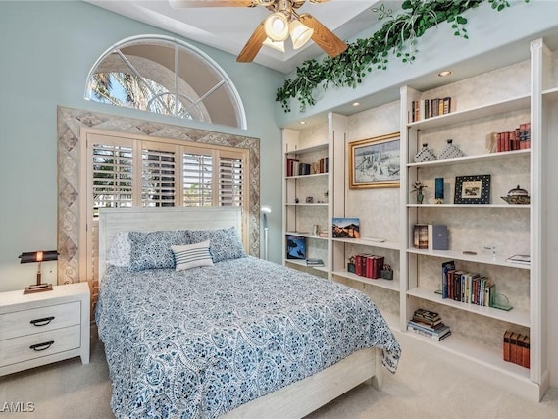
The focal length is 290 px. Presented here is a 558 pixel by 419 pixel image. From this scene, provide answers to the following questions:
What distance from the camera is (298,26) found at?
2.02 m

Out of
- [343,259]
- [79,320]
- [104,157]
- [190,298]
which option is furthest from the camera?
[343,259]

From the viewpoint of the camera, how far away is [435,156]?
9.24 ft

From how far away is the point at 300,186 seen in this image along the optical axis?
4436mm

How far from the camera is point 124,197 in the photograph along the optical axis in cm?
308

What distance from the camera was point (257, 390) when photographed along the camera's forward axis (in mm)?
1524

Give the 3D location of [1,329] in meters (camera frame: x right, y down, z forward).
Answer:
(-2.05, 0.88, 2.16)

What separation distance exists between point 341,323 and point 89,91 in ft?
10.5

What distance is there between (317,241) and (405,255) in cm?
155

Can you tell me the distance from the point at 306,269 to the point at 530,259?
2.68m

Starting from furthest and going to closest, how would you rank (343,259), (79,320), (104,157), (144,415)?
(343,259) → (104,157) → (79,320) → (144,415)

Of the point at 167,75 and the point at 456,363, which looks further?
the point at 167,75

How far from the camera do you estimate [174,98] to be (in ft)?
11.4

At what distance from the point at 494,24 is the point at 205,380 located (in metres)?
3.02

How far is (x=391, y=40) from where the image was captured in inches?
108

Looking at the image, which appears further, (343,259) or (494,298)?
(343,259)

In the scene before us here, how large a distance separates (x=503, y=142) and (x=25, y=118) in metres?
4.05

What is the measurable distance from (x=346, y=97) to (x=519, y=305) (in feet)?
8.39

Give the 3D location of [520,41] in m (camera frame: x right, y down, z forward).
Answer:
(1.72, -1.19, 2.06)

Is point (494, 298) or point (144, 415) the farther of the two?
point (494, 298)

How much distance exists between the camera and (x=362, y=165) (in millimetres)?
3585

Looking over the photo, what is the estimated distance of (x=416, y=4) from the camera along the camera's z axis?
2461 mm

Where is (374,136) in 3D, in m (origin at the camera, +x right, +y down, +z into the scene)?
(1.13, -0.86, 3.45)
